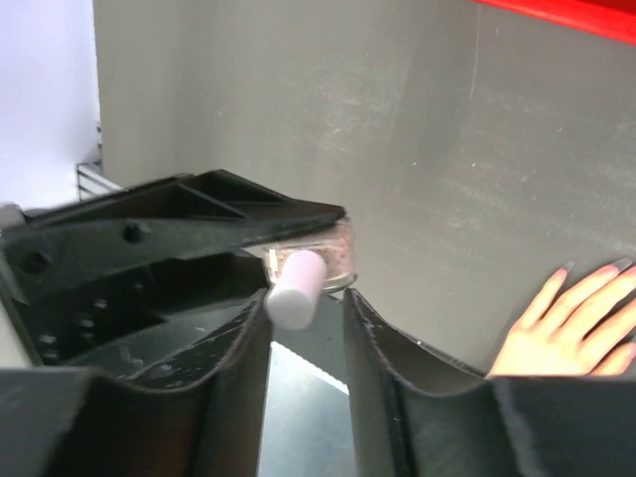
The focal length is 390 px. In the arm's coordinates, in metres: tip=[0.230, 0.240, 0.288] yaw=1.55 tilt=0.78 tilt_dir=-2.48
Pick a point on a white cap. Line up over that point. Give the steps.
White cap: at (292, 298)
Spot straight below the gripper: (319, 287)
Offset right in the picture ≈ 0.010 m (as if seen from straight overhead; perspective puts the point's pixel left of the landing spot)
Offset up in the picture ≈ 0.010 m (as if seen from straight overhead; perspective puts the point's pixel below the landing spot)
Picture right, in the arm's axes = (cos(yaw), sin(yaw)) = (cos(1.55), sin(1.55)) = (0.021, 1.000)
Picture up, in the arm's axes = (-sin(yaw), cos(yaw)) = (-1.000, 0.021)
Move = offset right × picture right + offset up × picture up = 0.010 × (0.021, 1.000) + 0.010 × (-1.000, 0.021) = (-0.010, 0.010) m
Target = tip + move = (0.230, 0.240) + (-0.010, 0.010) = (0.220, 0.250) m
Distance to move = √((-0.010)² + 0.010²) = 0.014 m
Lined up to begin with (within 0.02 m)? 0.014 < 0.02, so yes
